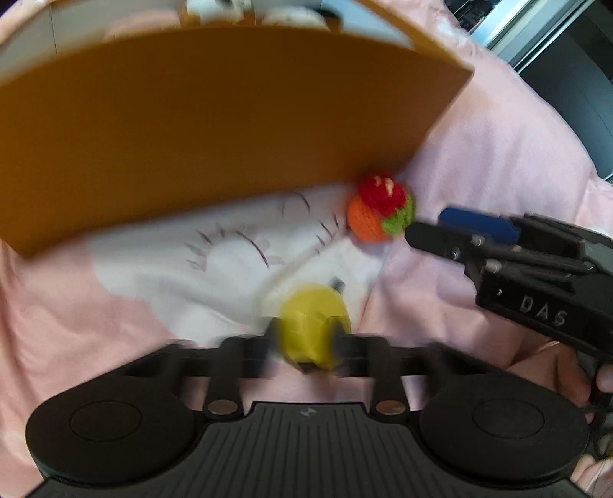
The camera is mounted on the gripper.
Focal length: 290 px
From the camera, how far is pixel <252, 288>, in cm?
17cm

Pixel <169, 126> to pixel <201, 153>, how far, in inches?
1in

